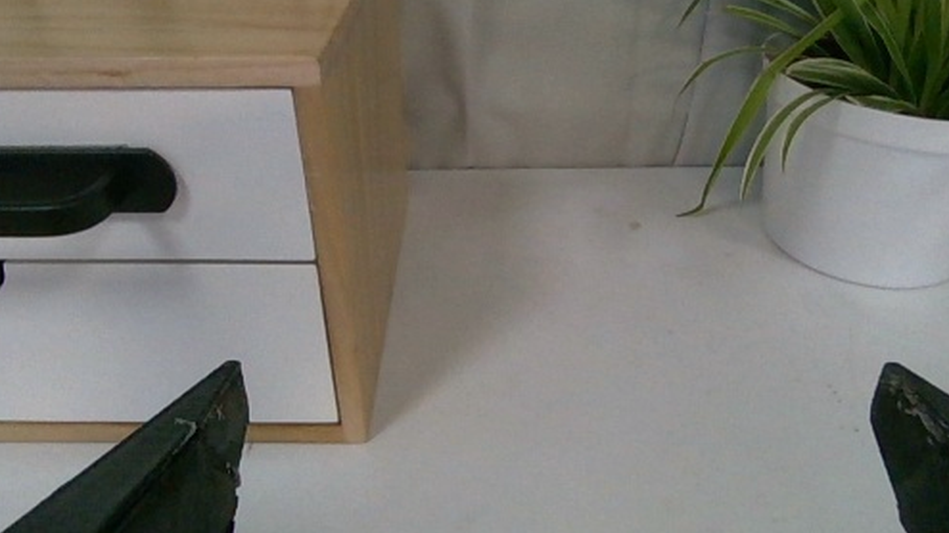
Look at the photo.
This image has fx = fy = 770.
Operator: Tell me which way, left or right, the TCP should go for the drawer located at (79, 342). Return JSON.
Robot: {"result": "left"}
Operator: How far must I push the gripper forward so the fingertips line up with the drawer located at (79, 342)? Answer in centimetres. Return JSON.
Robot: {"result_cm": 19.9}
